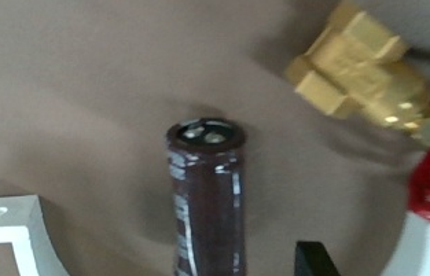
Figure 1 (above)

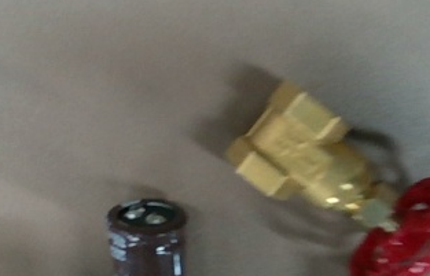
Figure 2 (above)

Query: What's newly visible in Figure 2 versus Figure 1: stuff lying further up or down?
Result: up
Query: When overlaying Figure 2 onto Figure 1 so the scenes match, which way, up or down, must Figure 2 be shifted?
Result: up
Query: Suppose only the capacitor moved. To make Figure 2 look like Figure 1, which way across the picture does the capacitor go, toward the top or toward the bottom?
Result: toward the top
